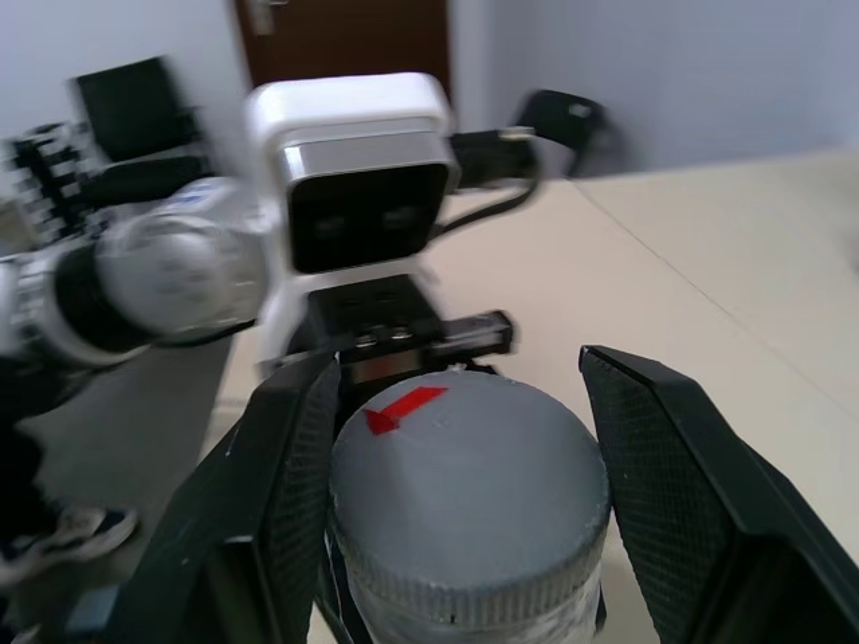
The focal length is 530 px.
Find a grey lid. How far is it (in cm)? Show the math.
Position in the image: (463, 497)
Edges: (334, 499), (608, 499)
Size in the image = 608 − 334 = 274 px
True size ≈ 4.4 cm
Distance = focal length × true size ÷ size in the image = 530 × 4.4 ÷ 274 = 8.5 cm
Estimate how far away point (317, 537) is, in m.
0.081
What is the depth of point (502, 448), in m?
0.093
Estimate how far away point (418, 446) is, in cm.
9.3
